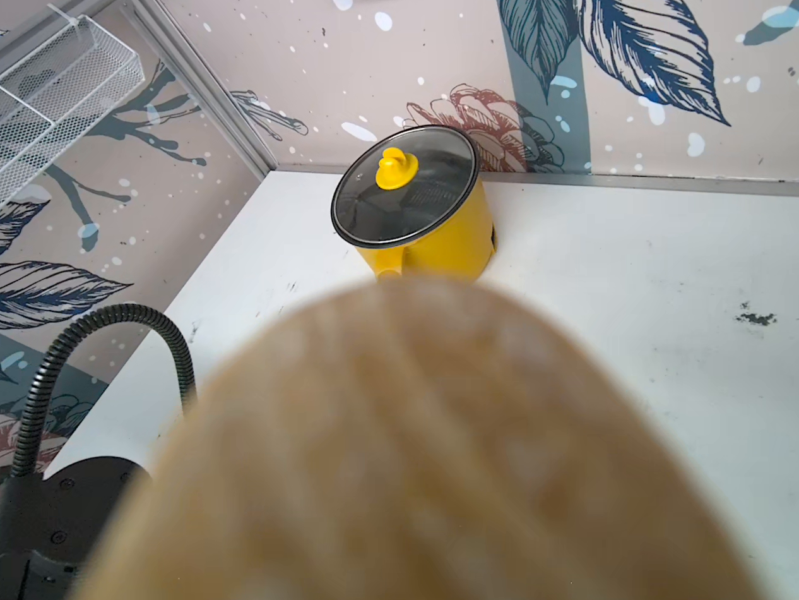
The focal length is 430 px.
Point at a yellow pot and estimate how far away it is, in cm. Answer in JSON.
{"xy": [410, 204], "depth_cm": 43.1}
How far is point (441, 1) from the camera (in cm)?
48.7
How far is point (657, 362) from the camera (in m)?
0.39
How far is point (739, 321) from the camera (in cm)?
38.0
